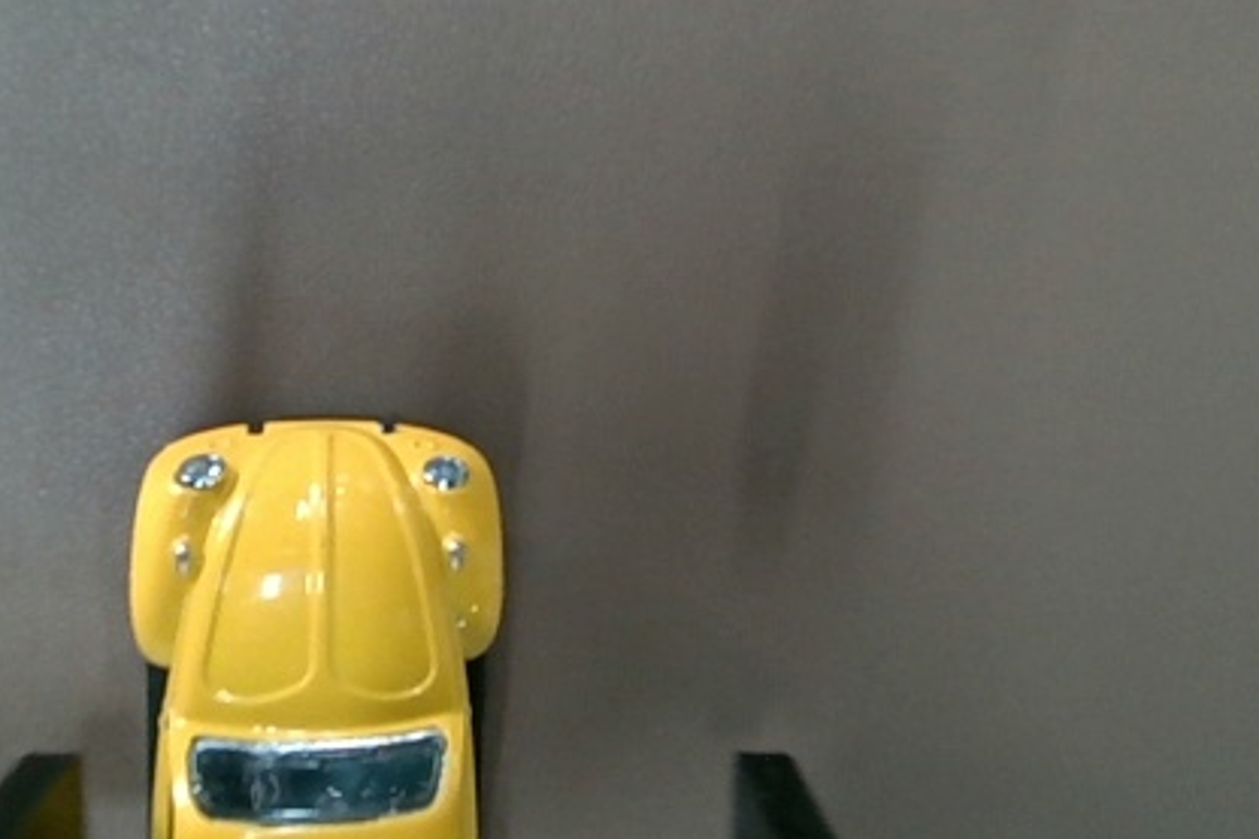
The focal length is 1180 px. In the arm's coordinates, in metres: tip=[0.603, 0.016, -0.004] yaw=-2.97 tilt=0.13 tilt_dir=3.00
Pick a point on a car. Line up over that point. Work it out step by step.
Car: at (310, 749)
Spot straight below the gripper: (411, 781)
Gap right in the image ~ -0.012 m
Gap up in the image ~ 0.022 m
Image right, in the arm's axes = (cos(yaw), sin(yaw)) = (cos(-2.97), sin(-2.97)) = (-0.985, -0.171)
Image up, in the arm's axes = (-sin(yaw), cos(yaw)) = (0.171, -0.985)
Move = gap right * image right + gap up * image up = -0.012 * (-0.985, -0.171) + 0.022 * (0.171, -0.985) = (0.016, -0.020) m
Target = tip + move = (0.603, 0.016) + (0.016, -0.020) = (0.619, -0.004) m
Length of the move = sqrt(0.016**2 + (-0.020)**2) = 0.026 m
Lined up before the move (within 0.02 m)? 0.026 >= 0.02, so no
